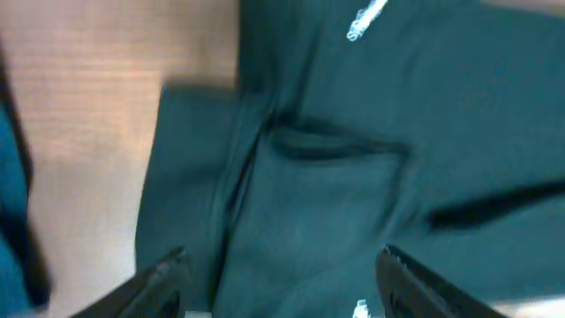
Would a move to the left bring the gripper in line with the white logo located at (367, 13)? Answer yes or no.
No.

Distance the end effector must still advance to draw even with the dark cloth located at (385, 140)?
Around 18.6cm.

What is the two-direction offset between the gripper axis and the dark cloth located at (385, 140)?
Right: 9.7cm; down: 3.3cm.

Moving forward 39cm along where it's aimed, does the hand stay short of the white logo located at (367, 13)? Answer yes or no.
No.

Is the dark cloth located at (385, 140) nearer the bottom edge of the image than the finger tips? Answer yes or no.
No.

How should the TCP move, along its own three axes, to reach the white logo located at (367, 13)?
Right: 7.8cm; up: 7.7cm; forward: 22.9cm.

